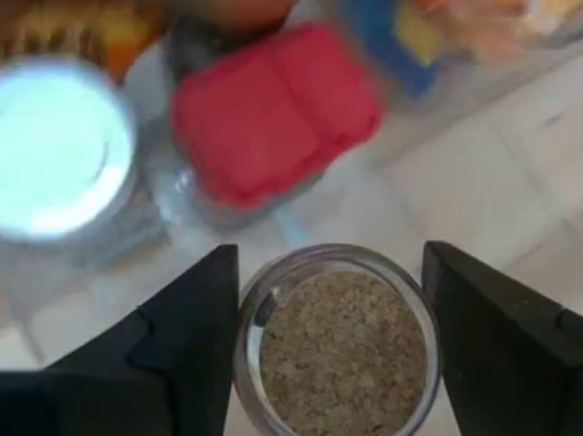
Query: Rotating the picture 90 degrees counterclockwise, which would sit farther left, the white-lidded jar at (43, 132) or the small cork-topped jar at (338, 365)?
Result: the white-lidded jar
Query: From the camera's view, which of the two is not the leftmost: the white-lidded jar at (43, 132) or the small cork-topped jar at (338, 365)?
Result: the small cork-topped jar
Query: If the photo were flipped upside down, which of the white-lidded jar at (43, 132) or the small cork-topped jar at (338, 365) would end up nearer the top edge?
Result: the small cork-topped jar
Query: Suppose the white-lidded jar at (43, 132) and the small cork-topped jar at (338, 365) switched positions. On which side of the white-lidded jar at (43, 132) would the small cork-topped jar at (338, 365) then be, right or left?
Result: left
